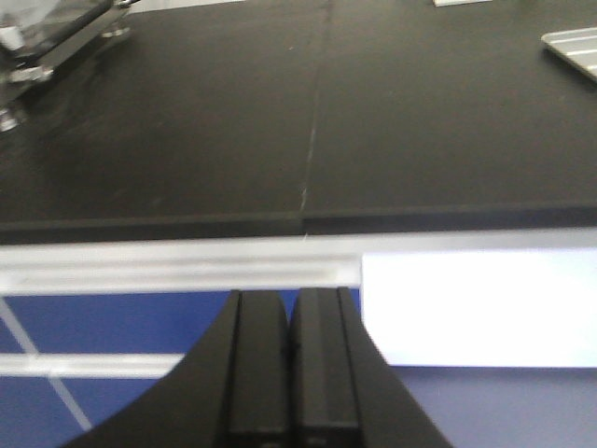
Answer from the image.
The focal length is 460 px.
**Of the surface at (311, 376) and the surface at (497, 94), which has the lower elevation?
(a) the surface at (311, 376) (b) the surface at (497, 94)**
(b) the surface at (497, 94)

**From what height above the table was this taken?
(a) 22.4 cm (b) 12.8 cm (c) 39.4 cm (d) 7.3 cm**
(a) 22.4 cm

